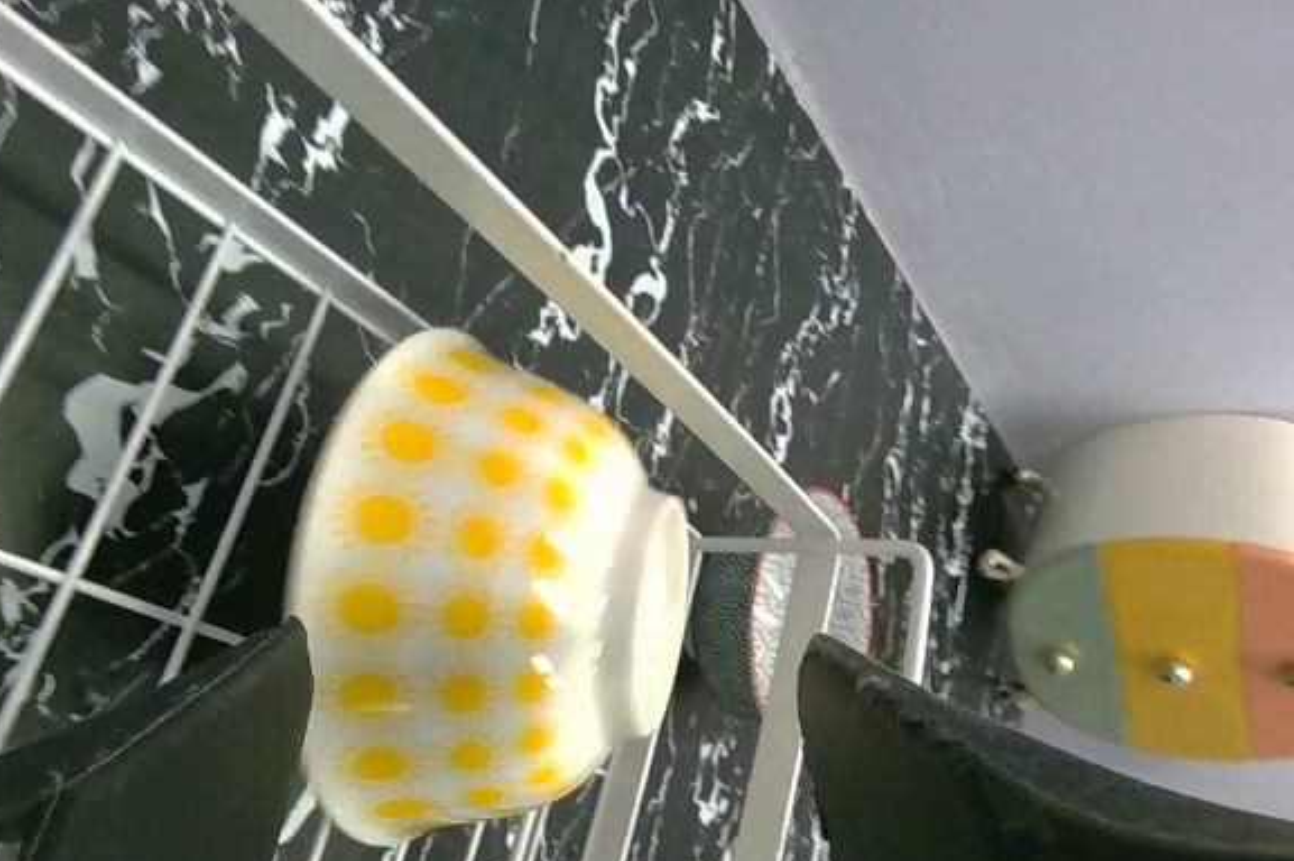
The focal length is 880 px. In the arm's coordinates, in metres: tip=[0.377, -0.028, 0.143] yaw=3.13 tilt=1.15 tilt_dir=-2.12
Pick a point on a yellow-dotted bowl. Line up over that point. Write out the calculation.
Yellow-dotted bowl: at (490, 575)
Going straight down, the gripper lands at: (497, 644)
Gap right in the image ≈ -0.001 m
Gap up in the image ≈ 0.012 m
Image right, in the arm's axes = (cos(yaw), sin(yaw)) = (cos(3.13), sin(3.13)) = (-1.000, 0.012)
Image up, in the arm's axes = (-sin(yaw), cos(yaw)) = (-0.012, -1.000)
Move = gap right · image right + gap up · image up = -0.001 · (-1.000, 0.012) + 0.012 · (-0.012, -1.000) = (0.001, -0.012) m
Target = tip + move = (0.377, -0.028) + (0.001, -0.012) = (0.378, -0.040) m
Distance to move = √(0.001² + (-0.012)²) = 0.012 m
Lined up before moving (within 0.02 m)? 0.012 < 0.02, so yes
